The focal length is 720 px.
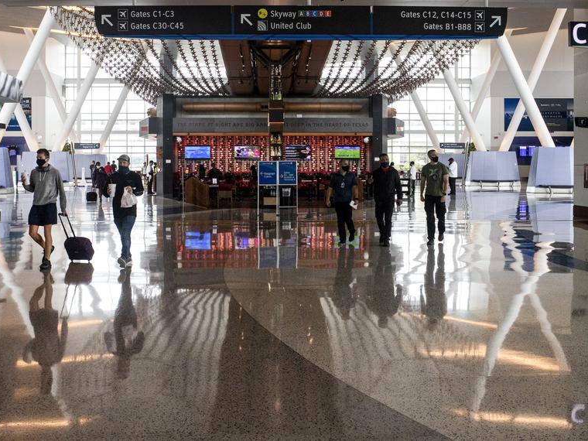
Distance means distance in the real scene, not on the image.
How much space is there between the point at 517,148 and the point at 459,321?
55.8m

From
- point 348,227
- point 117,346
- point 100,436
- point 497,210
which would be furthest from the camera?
point 497,210

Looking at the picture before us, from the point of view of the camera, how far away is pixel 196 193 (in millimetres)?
28620

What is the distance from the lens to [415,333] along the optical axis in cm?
589

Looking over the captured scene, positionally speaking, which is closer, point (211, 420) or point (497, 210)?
point (211, 420)

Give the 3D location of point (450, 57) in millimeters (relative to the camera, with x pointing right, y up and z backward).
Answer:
(5774, 6004, -26698)

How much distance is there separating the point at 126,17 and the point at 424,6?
5.65 metres

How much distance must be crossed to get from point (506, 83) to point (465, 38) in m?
49.0

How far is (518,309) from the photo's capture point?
6.88m

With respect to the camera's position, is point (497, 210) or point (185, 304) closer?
point (185, 304)

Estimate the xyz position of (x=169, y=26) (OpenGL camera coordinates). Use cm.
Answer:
(-233, 364, -1355)

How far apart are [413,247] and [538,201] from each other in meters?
18.2

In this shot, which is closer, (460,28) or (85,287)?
(85,287)

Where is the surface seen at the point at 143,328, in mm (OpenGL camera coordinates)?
(-1258, -902, -6027)

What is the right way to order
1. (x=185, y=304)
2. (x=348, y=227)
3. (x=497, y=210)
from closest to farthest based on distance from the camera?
(x=185, y=304) → (x=348, y=227) → (x=497, y=210)

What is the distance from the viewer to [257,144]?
3814 cm

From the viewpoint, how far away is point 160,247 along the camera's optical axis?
482 inches

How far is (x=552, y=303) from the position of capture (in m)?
7.18

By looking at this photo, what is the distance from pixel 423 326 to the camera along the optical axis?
6.14 metres

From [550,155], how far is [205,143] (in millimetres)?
17541

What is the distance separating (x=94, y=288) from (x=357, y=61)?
68.2 ft

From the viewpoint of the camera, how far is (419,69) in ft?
96.0

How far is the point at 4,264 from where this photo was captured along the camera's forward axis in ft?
33.0
